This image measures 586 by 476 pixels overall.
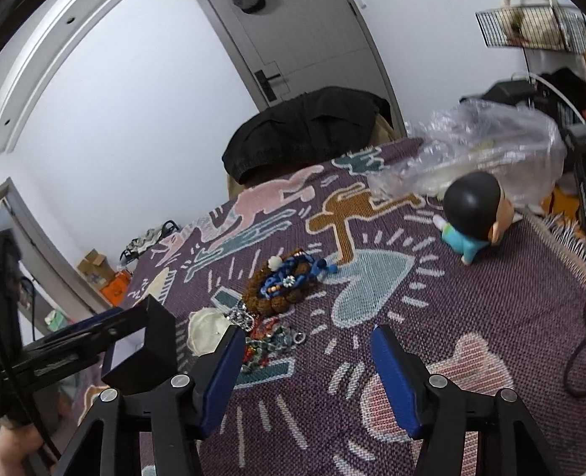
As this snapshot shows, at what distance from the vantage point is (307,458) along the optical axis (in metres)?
0.142

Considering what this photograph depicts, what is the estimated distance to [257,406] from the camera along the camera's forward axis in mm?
198

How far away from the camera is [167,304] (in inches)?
16.43

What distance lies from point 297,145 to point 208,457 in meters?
0.719

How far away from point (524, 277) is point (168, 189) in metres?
2.091

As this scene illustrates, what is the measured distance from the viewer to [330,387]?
0.184 metres

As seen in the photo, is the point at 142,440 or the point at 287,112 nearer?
the point at 142,440

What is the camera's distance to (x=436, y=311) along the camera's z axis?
193mm

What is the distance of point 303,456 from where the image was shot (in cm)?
14.4

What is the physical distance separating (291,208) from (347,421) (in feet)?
1.239

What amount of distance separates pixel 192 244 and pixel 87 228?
2.254 meters

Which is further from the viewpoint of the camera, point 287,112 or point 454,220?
point 287,112

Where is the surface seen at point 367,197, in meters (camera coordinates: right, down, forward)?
(0.114, -0.064, 0.387)

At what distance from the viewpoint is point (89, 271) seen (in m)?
2.085

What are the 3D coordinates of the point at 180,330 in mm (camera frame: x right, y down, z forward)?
(-169, 132, 339)

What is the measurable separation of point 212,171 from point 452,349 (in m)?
1.878

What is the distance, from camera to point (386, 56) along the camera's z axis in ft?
4.128

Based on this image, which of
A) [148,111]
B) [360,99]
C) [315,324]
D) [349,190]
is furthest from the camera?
[148,111]

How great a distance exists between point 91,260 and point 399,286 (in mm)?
2860

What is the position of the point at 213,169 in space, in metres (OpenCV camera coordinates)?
(-0.580, -0.505, 1.789)

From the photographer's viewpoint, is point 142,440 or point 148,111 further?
point 148,111

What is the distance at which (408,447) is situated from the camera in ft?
0.392

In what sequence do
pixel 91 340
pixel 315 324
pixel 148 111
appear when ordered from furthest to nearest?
pixel 148 111
pixel 315 324
pixel 91 340
